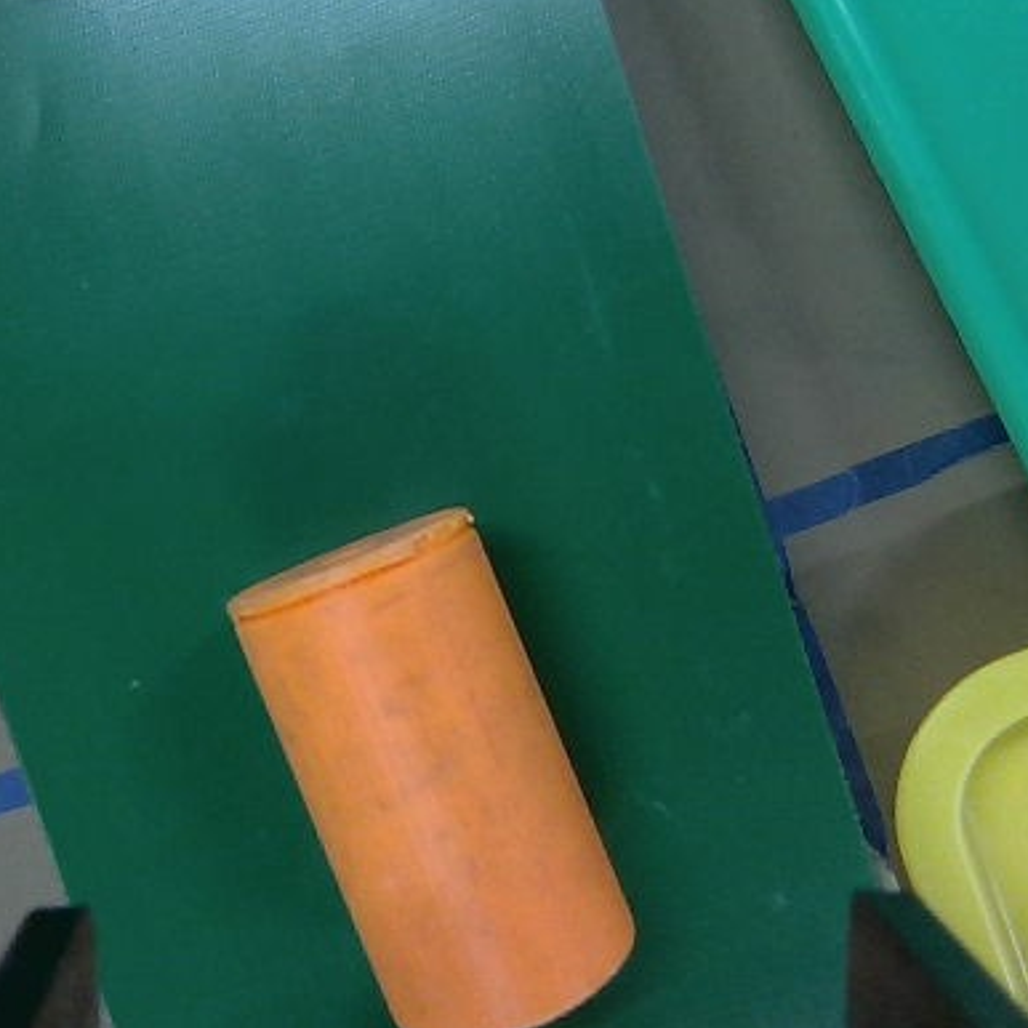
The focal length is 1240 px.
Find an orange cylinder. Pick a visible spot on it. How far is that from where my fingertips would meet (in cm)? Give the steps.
Where the fingertips would meet: pixel (463, 928), depth ≈ 16.0 cm
Orange cylinder: pixel (395, 675), depth ≈ 19.6 cm
Ahead = object depth - fingertip depth = 19.6 - 16.0 = 3.6 cm
Right of the fingertips ≈ -0.8 cm
Down from the fingertips ≈ -2.7 cm
Distance = √(ahead² + right² + down²) = √(3.6² + (-0.8)² + (-2.7)²) = 4.6 cm
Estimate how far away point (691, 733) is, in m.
0.231
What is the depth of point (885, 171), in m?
0.265
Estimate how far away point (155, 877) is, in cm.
23.7
